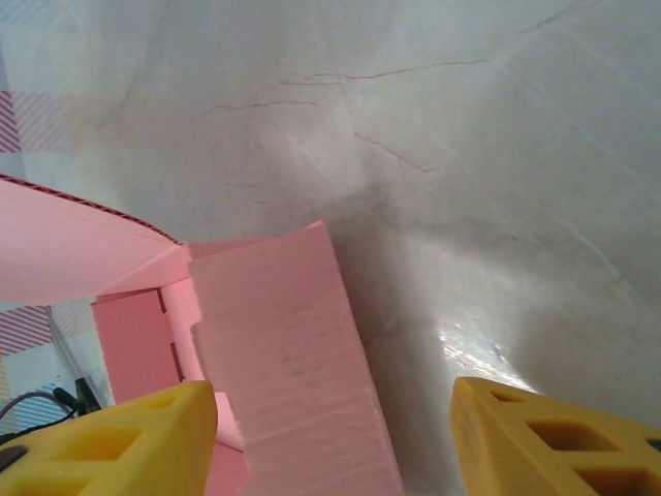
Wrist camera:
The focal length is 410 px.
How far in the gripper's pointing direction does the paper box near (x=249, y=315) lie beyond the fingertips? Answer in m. 0.022
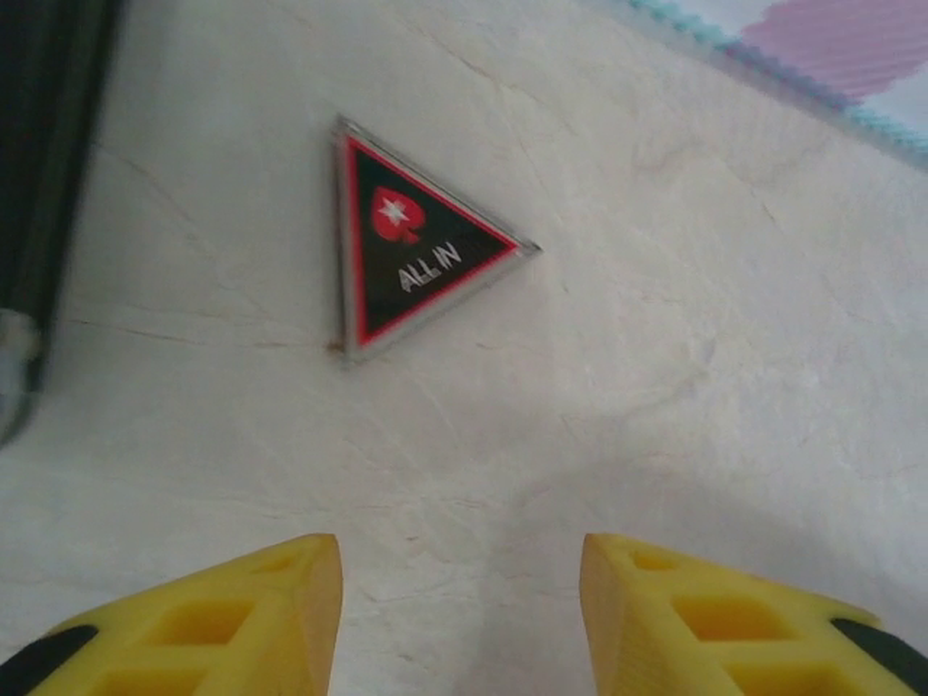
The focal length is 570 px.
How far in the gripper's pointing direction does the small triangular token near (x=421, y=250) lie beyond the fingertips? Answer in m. 0.086
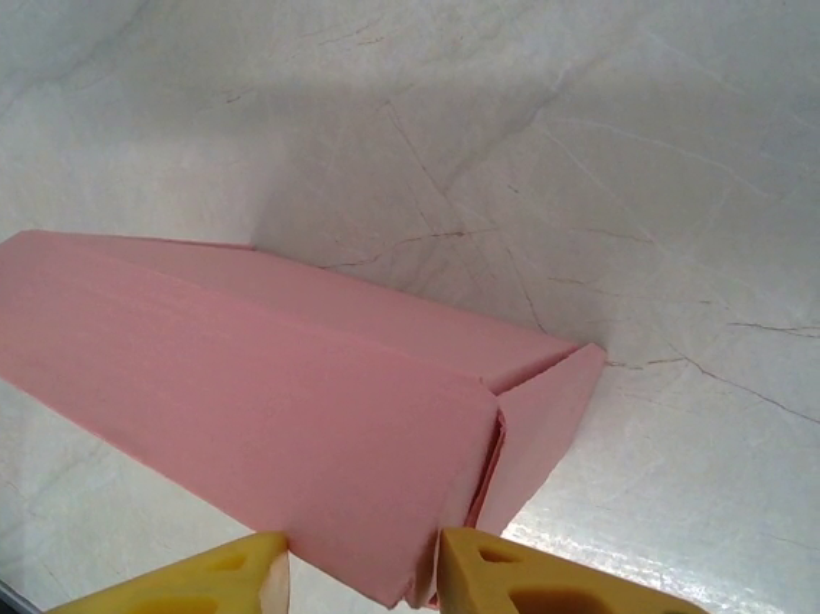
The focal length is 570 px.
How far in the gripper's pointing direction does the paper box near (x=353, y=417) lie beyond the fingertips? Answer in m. 0.015
